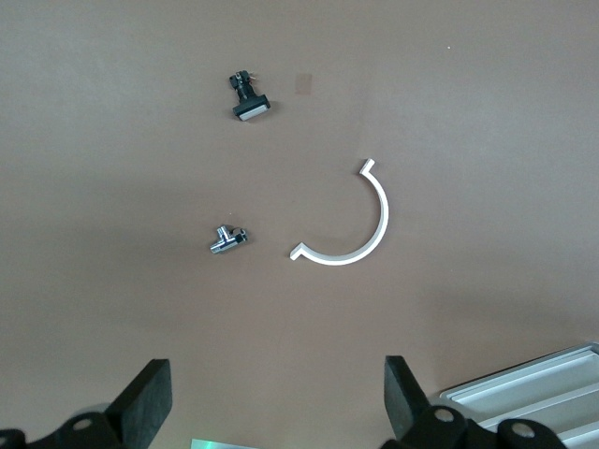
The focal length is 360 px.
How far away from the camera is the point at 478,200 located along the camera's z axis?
56.3 cm

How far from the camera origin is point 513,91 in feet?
1.73

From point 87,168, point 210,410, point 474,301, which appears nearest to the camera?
point 87,168

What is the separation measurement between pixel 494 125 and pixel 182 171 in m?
0.47

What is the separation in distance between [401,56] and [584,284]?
18.68 inches

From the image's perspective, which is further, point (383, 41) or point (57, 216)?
point (57, 216)

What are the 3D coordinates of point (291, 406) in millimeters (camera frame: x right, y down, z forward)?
(-19, 317, 643)

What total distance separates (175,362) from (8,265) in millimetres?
314

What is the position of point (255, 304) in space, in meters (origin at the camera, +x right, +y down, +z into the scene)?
(-0.077, 0.126, 0.601)

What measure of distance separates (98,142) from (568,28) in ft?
2.31

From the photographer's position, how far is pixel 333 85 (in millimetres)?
527

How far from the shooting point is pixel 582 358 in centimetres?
60.5

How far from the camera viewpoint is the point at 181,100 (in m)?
0.53

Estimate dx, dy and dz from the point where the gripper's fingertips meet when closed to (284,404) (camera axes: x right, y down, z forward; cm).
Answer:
(-2.2, 25.1, 47.8)

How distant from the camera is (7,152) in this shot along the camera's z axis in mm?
549

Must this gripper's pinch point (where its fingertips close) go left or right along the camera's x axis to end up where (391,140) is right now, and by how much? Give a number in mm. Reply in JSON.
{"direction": "right", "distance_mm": 144}

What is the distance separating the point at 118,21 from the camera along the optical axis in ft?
1.67

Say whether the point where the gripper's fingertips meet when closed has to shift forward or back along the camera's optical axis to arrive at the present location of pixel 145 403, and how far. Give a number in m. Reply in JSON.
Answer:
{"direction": "back", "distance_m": 0.038}

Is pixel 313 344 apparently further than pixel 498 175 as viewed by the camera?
Yes

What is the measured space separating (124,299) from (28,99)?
0.34 metres

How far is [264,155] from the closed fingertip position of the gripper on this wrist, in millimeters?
425

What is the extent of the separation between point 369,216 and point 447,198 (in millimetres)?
125

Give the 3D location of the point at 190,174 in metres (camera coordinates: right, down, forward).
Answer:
(-0.172, -0.083, 0.556)

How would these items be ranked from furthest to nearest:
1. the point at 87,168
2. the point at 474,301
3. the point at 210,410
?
the point at 210,410
the point at 474,301
the point at 87,168

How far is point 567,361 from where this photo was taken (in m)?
0.61

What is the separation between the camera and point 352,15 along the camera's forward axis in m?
0.51

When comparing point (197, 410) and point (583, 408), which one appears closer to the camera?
point (583, 408)
